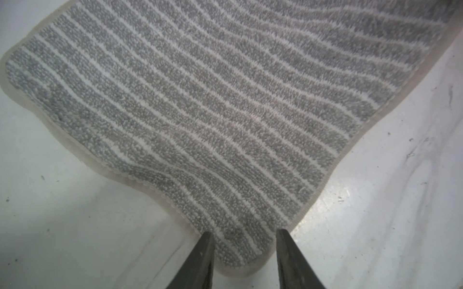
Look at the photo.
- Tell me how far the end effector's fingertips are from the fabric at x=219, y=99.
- 8.3 cm
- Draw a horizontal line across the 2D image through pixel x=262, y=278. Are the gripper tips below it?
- no
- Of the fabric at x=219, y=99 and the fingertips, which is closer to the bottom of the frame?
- the fingertips
